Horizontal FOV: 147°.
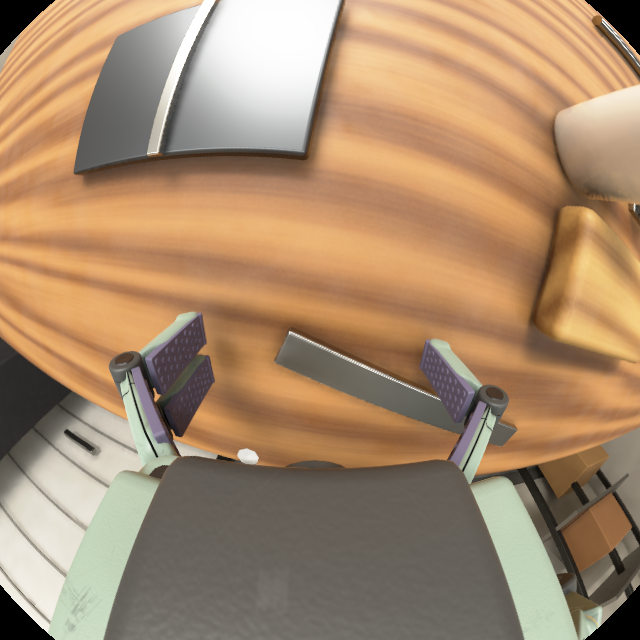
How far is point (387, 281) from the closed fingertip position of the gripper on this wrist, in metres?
0.054

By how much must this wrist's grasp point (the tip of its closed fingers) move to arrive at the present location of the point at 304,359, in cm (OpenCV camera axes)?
(-0.6, 0.5, 0.9)

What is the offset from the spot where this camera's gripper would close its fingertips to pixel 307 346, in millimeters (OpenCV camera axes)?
(-4, -3, 6)

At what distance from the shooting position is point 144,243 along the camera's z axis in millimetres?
127

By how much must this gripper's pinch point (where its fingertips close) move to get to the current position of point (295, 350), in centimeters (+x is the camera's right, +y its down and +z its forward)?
(-1.1, -0.1, 0.7)

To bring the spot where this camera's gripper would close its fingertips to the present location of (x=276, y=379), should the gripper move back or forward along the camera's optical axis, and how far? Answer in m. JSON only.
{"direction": "forward", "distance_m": 0.024}

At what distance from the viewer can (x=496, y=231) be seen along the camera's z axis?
11.5 centimetres

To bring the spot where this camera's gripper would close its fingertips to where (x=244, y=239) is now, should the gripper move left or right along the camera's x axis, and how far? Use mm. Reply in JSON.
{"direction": "left", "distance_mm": 38}

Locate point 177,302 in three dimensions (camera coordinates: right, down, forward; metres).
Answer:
(-0.090, -0.011, 0.140)

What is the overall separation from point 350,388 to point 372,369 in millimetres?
18

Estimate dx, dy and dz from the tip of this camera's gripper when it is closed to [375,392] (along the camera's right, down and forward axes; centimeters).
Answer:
(3.6, 2.7, 1.5)

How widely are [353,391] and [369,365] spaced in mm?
20

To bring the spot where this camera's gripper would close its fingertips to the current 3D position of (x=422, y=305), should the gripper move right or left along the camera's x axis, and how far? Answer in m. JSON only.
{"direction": "right", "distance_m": 0.061}

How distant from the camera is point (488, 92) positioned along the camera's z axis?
0.082 m

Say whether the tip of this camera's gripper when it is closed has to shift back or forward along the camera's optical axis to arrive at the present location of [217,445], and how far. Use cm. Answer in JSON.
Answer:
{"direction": "forward", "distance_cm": 5.5}

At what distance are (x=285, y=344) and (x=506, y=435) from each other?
0.207m

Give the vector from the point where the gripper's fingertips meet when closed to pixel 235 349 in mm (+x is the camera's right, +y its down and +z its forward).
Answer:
(-50, 1, 18)

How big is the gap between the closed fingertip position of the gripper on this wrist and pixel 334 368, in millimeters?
18

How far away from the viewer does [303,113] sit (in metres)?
0.090

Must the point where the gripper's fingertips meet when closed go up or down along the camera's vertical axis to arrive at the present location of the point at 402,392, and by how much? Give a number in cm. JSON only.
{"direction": "down", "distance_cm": 2.8}
